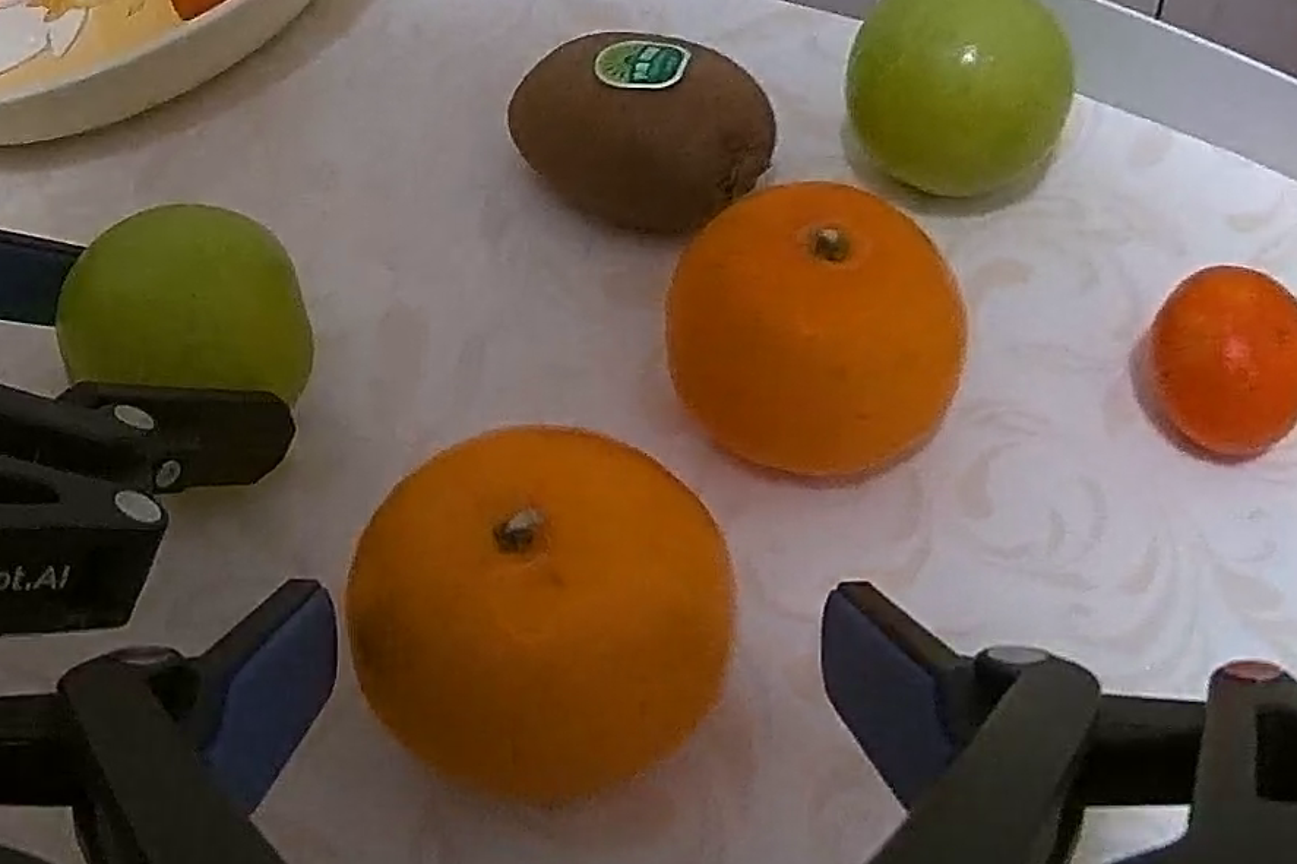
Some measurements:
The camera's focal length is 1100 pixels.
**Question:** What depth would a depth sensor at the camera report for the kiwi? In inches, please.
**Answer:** 9.3 in

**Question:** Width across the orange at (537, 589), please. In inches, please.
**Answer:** 2.3 in

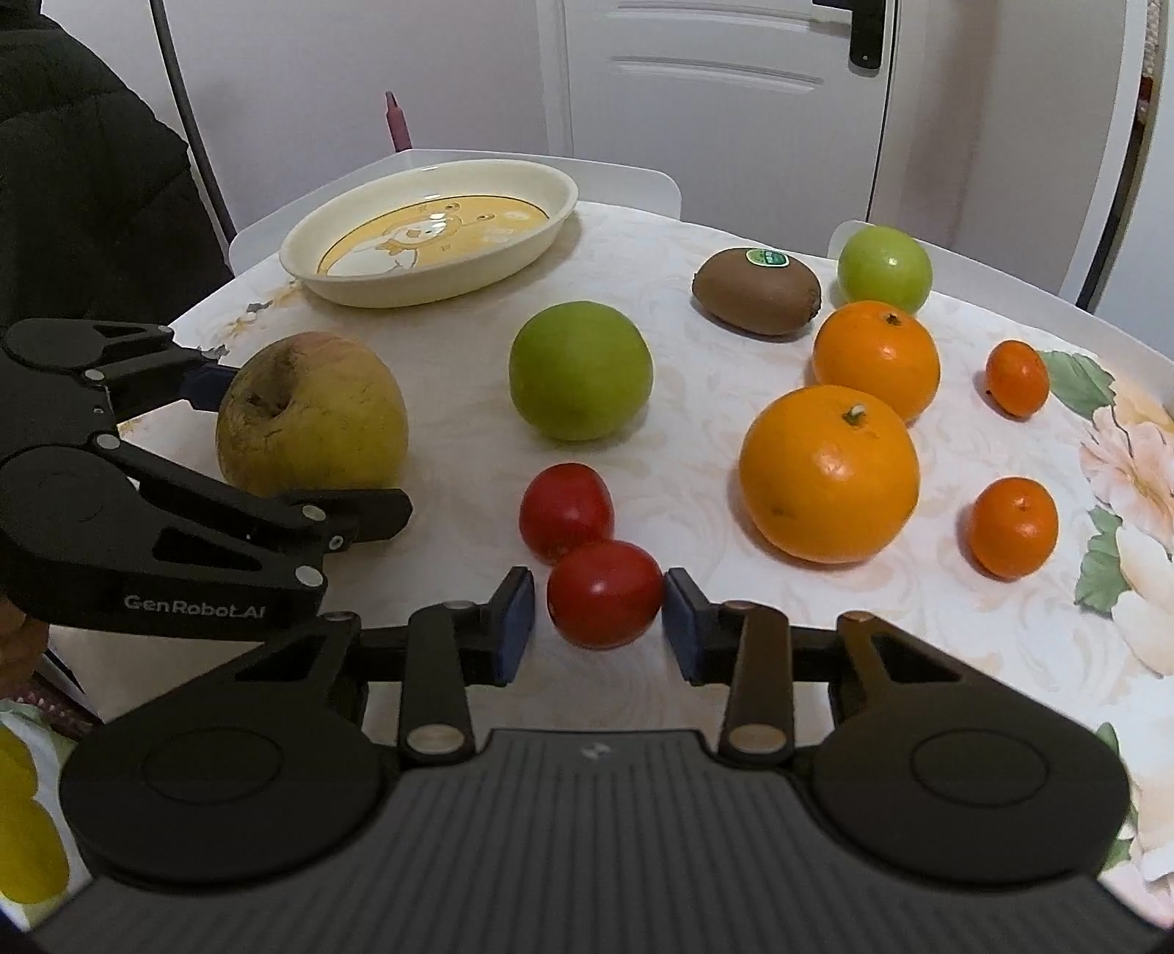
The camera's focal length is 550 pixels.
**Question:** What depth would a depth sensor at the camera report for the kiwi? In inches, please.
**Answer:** 9.6 in

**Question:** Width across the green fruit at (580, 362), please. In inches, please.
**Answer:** 2.1 in

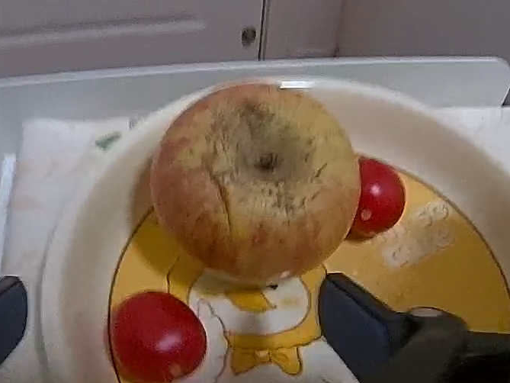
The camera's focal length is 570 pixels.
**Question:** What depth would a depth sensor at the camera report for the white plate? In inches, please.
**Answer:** 9.7 in

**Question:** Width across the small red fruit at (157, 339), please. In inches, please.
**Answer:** 1.2 in

